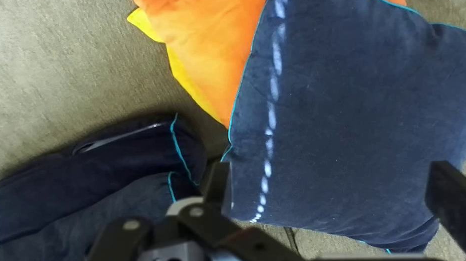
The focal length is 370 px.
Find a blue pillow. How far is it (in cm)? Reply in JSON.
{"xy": [372, 83], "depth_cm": 46.6}
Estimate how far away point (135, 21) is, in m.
0.665
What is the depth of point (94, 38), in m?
0.666
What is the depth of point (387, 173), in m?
0.519
